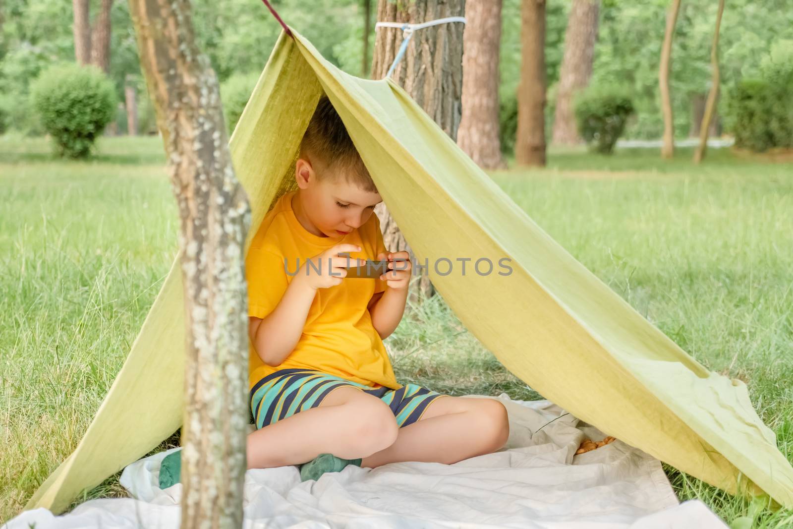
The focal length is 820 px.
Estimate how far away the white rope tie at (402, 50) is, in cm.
327.5
